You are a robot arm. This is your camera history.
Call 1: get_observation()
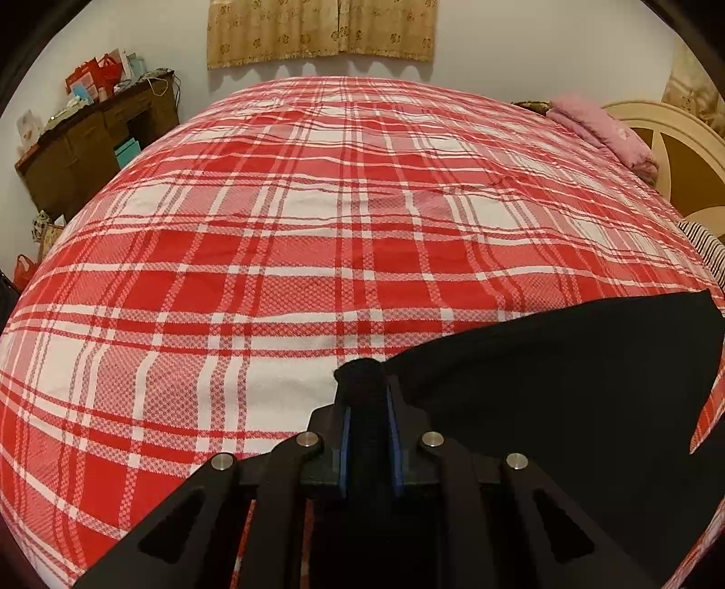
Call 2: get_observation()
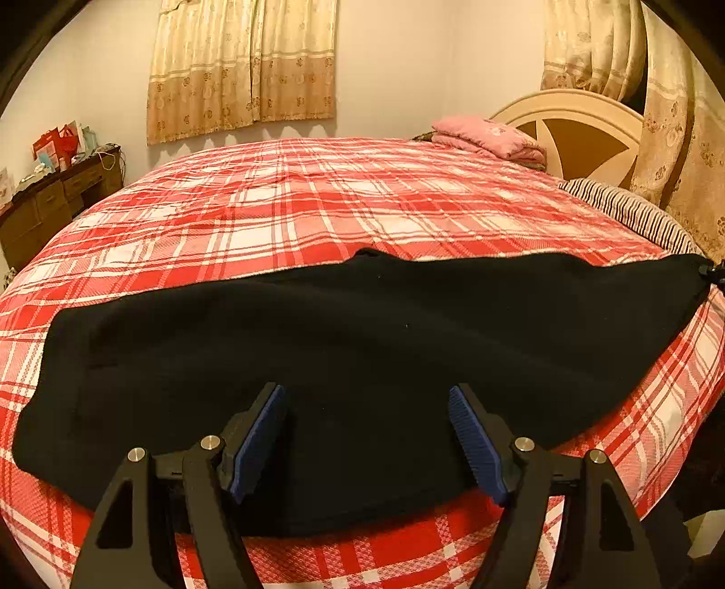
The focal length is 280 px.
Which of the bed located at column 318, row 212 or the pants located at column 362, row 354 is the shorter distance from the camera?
The pants.
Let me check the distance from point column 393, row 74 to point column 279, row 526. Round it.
Around 261 centimeters.
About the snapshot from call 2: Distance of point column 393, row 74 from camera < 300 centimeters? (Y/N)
Y.
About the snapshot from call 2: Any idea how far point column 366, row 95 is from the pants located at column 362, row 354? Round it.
Around 242 centimeters.
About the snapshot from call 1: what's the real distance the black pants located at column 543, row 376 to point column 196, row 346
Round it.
Around 18 centimeters.
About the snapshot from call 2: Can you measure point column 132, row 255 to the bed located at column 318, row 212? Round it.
Around 23 centimeters.
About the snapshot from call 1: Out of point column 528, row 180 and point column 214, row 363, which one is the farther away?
Point column 528, row 180.
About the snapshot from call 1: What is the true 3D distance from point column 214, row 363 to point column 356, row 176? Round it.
Around 21 centimeters.
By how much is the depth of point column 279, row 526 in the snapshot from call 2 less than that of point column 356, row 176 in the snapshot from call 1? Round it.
16 centimeters.
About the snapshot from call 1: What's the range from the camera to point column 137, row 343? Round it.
Around 12 centimeters.
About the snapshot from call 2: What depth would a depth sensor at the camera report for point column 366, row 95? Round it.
Around 177 centimeters.
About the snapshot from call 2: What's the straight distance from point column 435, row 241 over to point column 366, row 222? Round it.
Around 8 centimeters.
